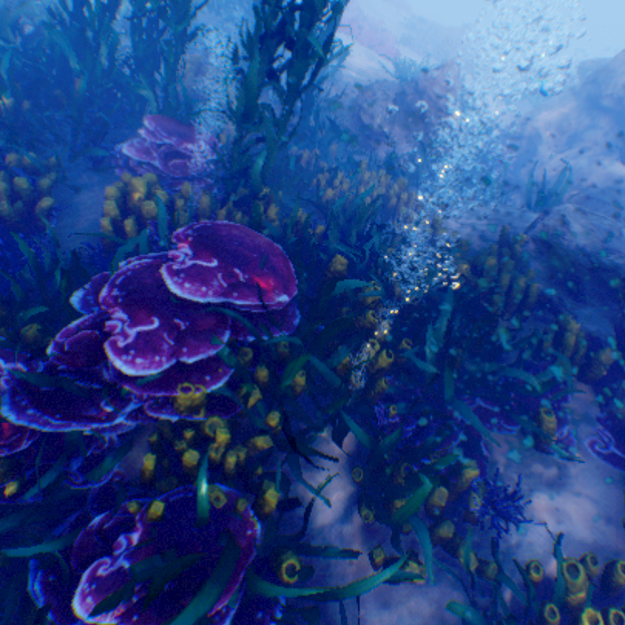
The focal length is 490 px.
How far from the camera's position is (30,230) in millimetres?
5700

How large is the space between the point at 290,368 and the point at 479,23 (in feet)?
230

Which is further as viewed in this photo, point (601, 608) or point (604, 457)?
point (604, 457)

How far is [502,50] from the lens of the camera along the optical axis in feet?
71.1

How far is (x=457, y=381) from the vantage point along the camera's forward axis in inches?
209

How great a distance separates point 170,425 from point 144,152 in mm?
3992

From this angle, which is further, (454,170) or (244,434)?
(454,170)

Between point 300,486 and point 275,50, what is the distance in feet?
13.3

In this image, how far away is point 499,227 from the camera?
26.7 feet

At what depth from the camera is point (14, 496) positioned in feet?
12.0

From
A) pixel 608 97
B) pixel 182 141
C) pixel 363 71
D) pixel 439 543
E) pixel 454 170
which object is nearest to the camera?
pixel 439 543

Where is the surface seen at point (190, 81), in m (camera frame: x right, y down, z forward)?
(-2.16, -4.19, 8.70)

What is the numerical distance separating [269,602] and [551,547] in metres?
2.17

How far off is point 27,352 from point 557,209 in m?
6.96

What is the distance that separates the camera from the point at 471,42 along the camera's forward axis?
27.0 meters

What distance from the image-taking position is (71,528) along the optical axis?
3673 mm

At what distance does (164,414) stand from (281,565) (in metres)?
1.30

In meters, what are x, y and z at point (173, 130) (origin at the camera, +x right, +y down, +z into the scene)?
(-1.76, -2.36, 6.30)

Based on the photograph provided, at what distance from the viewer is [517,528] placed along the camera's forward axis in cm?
416

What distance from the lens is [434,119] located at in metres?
11.9

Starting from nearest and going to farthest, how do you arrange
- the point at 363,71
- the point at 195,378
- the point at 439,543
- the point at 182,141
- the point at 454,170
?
the point at 195,378 → the point at 439,543 → the point at 182,141 → the point at 454,170 → the point at 363,71

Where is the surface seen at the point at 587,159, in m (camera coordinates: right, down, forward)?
(7.35, -4.08, 12.11)

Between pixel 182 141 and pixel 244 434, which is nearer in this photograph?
pixel 244 434
